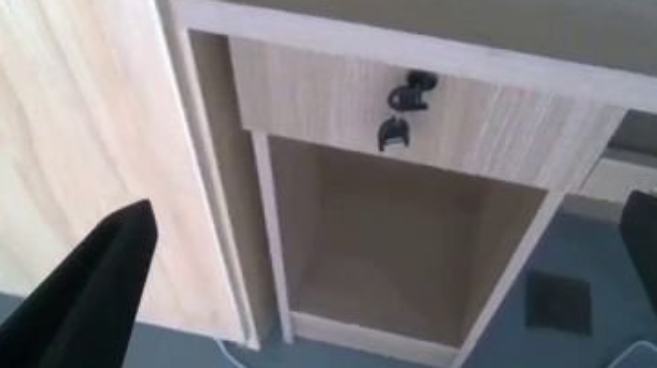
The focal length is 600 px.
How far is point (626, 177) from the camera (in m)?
0.474
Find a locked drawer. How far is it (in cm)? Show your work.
Pixel: (510, 133)
Edge pixels: (237, 83), (599, 151)
Size in pixels = √((599 - 237)² + (151 - 83)²) = 368 px
Actual size ≈ 28.5 cm
Depth = focal length × actual size / size in pixels = 600 × 28.5 / 368 = 46.5 cm
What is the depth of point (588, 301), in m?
1.081
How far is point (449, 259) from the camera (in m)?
0.948
